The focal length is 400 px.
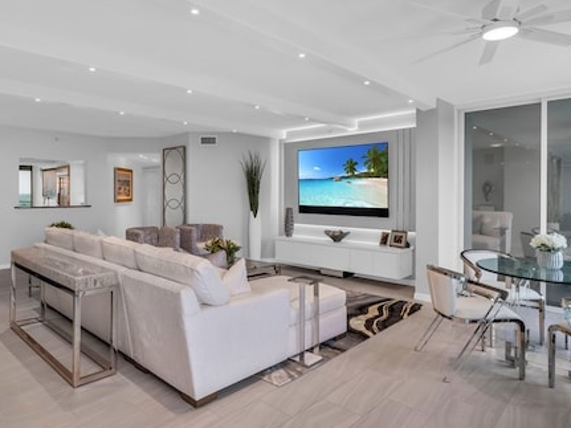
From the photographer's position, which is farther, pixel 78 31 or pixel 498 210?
pixel 498 210

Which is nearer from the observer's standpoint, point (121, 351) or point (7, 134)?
point (121, 351)

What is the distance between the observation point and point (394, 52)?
11.8 ft

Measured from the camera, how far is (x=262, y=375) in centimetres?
313

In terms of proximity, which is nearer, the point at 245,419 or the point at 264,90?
the point at 245,419

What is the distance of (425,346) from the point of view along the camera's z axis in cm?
378

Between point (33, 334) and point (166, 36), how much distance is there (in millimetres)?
3101

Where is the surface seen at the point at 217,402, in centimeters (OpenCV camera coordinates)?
(-46, 126, 274)

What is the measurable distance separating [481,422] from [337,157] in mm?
5055

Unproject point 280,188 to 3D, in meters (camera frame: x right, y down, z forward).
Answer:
(-0.12, -0.52, 8.17)

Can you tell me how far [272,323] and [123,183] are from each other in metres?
7.63

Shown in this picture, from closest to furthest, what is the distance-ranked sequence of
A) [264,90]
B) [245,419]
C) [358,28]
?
1. [245,419]
2. [358,28]
3. [264,90]

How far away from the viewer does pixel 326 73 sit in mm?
4240

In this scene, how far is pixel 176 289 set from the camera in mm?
2618

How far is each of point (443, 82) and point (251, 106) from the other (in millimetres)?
2433

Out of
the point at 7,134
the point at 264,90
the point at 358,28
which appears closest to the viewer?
the point at 358,28

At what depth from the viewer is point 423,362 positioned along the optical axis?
344 cm

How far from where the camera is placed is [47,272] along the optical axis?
326 centimetres

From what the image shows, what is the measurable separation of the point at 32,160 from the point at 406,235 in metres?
7.09

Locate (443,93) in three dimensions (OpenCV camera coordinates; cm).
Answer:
(195, -150, 502)

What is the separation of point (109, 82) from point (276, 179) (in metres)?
4.24

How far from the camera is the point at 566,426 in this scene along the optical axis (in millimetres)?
2565

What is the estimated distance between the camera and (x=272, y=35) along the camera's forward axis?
2.79 m
